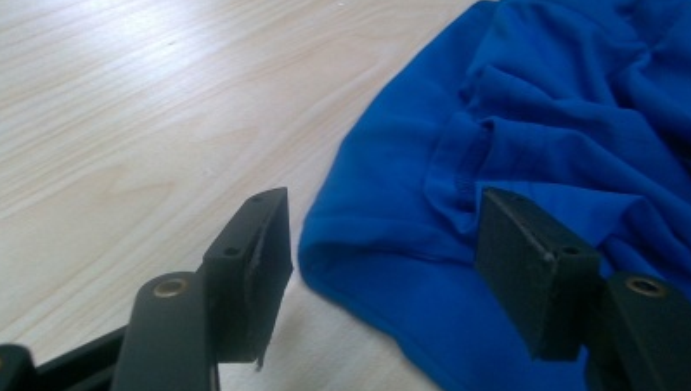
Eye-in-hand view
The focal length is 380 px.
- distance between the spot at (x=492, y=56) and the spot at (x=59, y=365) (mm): 189
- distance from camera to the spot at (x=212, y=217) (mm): 144
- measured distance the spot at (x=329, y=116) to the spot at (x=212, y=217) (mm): 69
